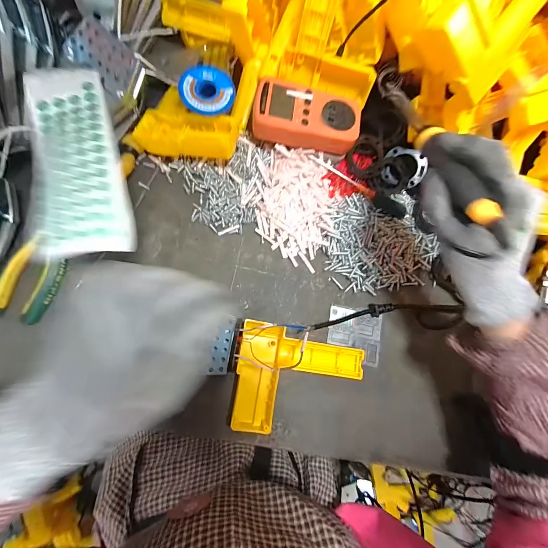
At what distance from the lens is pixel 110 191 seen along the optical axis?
222mm

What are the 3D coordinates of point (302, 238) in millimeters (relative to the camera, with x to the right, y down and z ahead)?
(37, -46, 379)

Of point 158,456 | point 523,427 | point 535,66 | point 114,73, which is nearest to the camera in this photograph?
point 523,427

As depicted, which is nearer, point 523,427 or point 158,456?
point 523,427

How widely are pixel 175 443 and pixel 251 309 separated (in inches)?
9.90

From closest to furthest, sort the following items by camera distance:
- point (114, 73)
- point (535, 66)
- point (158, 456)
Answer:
point (114, 73) → point (535, 66) → point (158, 456)

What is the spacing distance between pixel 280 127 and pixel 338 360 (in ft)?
0.929

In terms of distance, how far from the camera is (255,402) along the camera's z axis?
33.7 centimetres

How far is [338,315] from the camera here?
0.375 meters

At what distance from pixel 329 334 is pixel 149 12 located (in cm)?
46.2

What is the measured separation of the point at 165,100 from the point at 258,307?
0.936 ft

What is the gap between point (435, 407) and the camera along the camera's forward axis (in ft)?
1.224

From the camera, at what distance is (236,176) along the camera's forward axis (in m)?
0.374

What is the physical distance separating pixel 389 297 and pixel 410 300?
0.098ft

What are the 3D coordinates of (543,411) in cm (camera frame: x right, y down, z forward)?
(23.4, 11.9, 25.3)

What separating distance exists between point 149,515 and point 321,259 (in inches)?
15.33

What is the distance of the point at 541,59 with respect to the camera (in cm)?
33.1

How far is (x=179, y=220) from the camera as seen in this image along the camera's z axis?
362mm

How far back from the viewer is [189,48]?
39.1 centimetres

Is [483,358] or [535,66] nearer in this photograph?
[483,358]

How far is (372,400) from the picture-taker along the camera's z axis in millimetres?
361

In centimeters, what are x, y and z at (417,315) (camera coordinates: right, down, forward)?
(19.2, 5.6, 39.1)

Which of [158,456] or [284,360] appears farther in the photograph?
[158,456]
